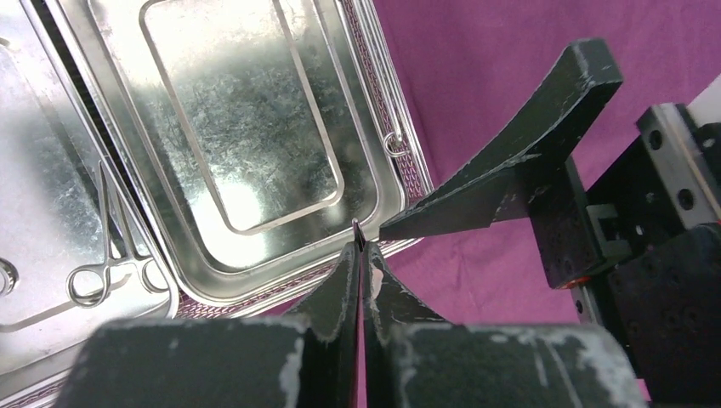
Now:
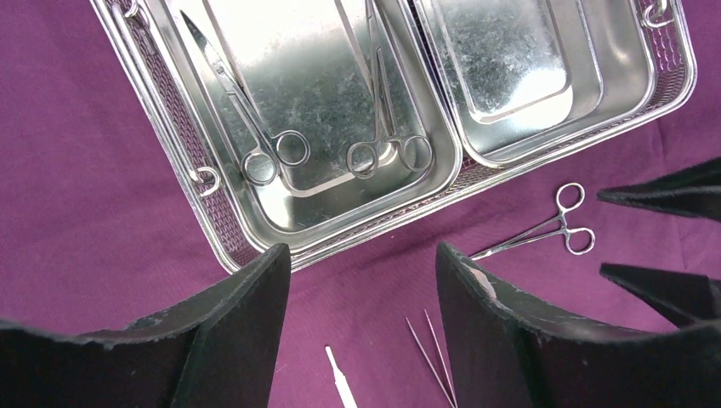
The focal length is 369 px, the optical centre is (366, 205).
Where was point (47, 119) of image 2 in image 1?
out of view
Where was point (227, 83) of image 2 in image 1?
out of view
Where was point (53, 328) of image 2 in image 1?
out of view
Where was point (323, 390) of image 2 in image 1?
out of view
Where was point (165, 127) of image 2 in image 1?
out of view
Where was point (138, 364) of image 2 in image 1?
on the gripper
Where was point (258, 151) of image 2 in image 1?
out of view
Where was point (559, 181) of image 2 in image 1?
hidden
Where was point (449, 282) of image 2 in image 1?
on the gripper
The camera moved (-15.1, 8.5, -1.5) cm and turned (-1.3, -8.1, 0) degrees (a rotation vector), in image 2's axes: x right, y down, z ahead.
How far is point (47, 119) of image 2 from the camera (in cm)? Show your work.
Match in image 1: out of view, so can't triangulate
Depth ≈ 26.6 cm
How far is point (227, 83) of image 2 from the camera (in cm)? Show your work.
Match in image 1: out of view, so can't triangulate
Depth ≈ 27.4 cm
